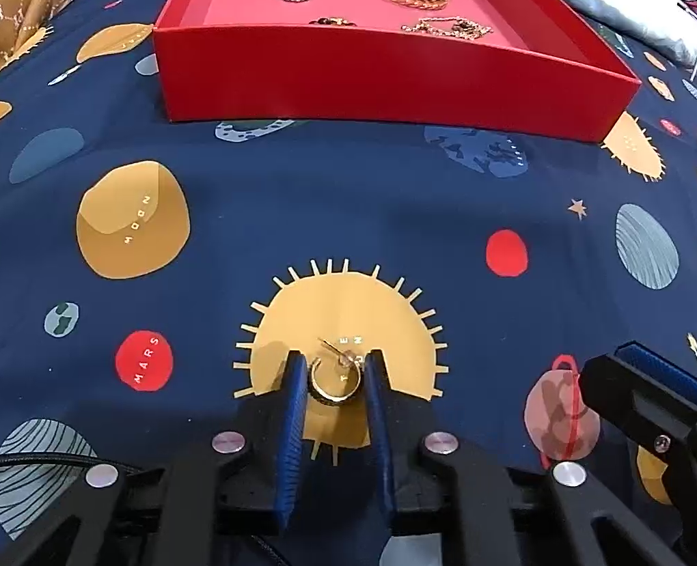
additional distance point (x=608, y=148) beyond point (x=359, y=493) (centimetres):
9.8
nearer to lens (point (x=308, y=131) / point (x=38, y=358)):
point (x=38, y=358)
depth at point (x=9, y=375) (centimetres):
10.5
